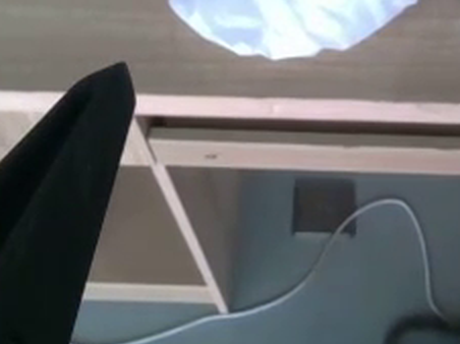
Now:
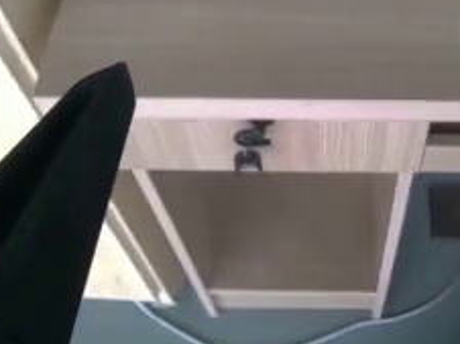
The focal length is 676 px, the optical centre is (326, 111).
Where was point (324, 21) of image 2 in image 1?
[24, 13]
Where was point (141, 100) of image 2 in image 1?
out of view
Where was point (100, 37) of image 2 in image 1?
out of view
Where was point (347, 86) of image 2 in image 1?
[24, 77]
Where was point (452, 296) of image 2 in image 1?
[304, 291]
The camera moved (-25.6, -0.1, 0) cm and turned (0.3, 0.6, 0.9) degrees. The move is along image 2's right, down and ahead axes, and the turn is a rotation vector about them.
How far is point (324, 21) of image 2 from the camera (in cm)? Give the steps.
In image 1: (24, 13)
Lens distortion: small
With the camera's turn undone = (24, 13) rotated by (-0.3, -0.6, -0.9) degrees = (14, 21)
Parallax in x = 14 - 324 = -310 px
Pixels from centre = 14 - 326 = -312 px
Depth = (focal length * move right - pixels from centre * move ahead) / parallax = (676 * (-25.6) - (-312) * 0) / (-310) = (-17305.6 - 0) / (-310) = -17305.6 / (-310) = 55.8 cm
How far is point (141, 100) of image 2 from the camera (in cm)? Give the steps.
In image 1: out of view, so can't triangulate
Depth by eye: about 51.5 cm
